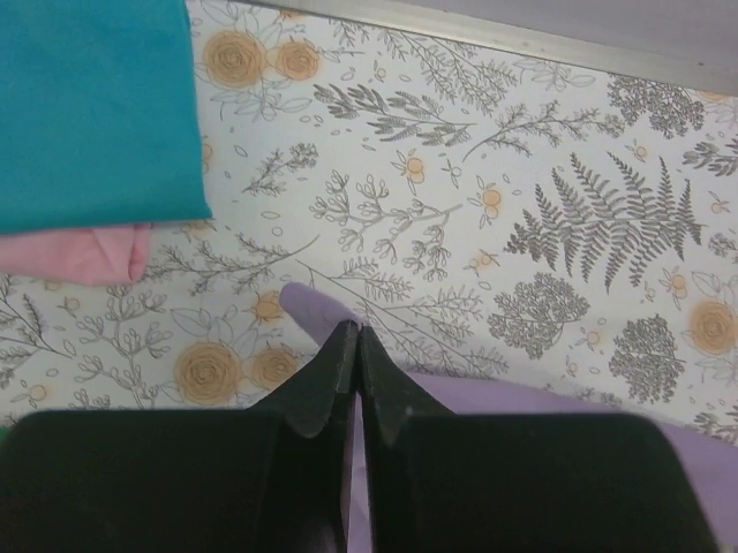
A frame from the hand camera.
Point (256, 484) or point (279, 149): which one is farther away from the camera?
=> Point (279, 149).
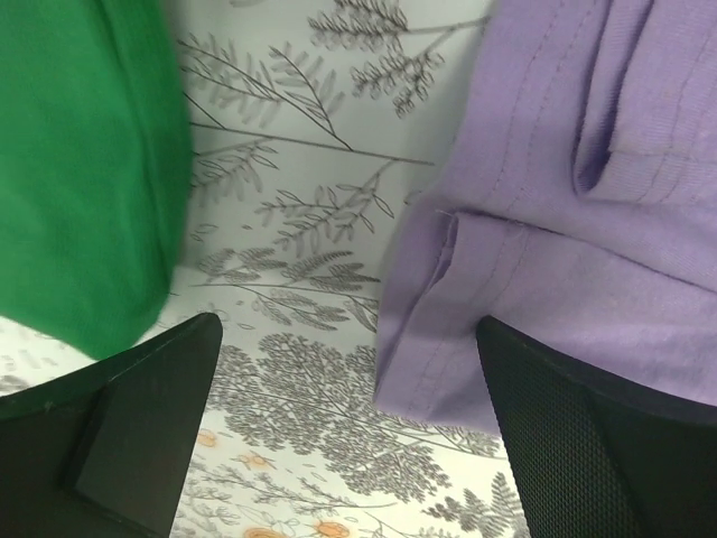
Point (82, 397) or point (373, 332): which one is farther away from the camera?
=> Point (373, 332).
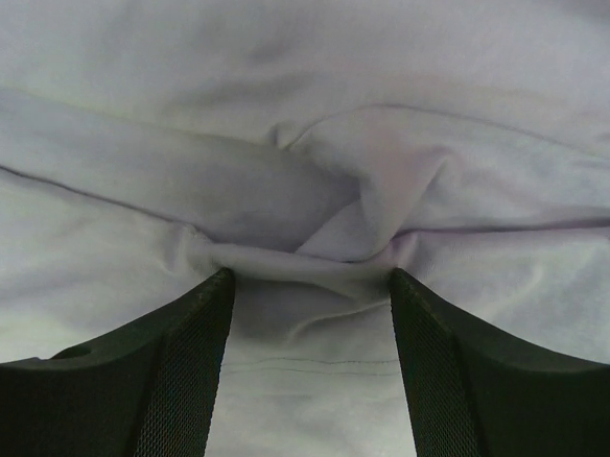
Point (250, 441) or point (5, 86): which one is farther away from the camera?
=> Point (250, 441).
